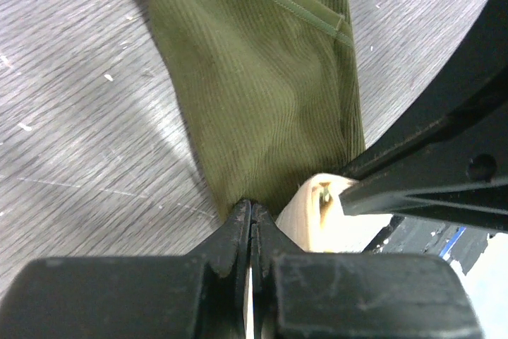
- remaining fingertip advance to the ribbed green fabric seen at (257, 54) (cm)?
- 4.6 cm
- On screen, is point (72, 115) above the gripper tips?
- yes
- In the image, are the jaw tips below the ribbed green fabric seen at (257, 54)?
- yes
